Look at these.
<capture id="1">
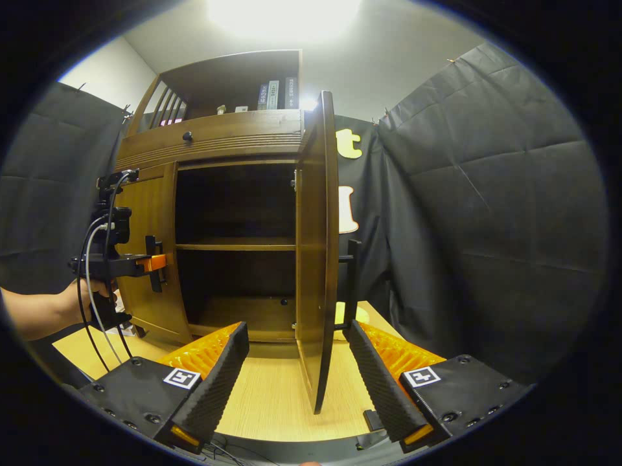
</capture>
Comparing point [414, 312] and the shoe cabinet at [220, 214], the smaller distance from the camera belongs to the shoe cabinet at [220, 214].
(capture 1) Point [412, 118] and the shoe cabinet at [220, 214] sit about 1322 millimetres from each other.
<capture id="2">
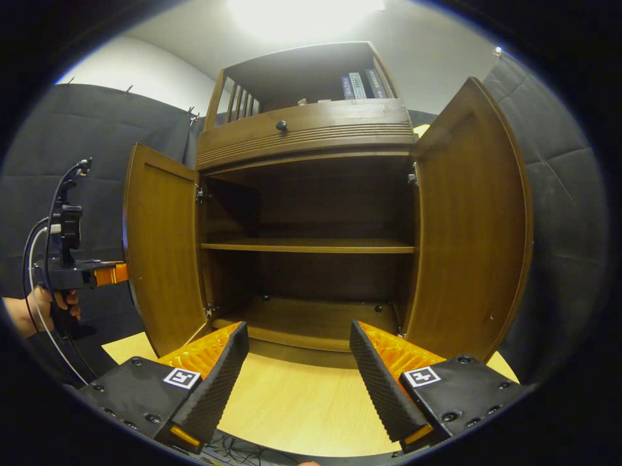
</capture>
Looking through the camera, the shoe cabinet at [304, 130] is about 439 millimetres away.
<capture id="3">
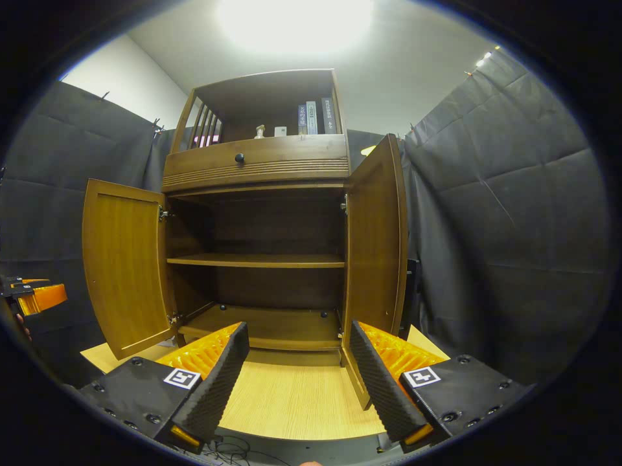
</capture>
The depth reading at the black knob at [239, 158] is 531 millimetres.
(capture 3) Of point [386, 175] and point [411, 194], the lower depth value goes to point [386, 175].
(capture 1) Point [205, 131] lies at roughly 440 millimetres from the camera.
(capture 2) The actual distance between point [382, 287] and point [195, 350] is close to 832 millimetres.
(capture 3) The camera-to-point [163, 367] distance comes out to 58 millimetres.
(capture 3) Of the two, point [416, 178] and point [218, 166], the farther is point [416, 178].
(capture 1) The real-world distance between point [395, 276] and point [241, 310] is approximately 879 millimetres.
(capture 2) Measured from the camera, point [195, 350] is 90 millimetres away.
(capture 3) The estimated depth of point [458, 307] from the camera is 836 millimetres.
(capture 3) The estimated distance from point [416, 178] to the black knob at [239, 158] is 1314 millimetres.
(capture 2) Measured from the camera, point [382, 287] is 814 millimetres away.
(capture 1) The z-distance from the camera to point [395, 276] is 1141 millimetres.
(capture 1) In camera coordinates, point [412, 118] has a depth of 1068 millimetres.
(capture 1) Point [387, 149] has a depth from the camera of 1390 millimetres.
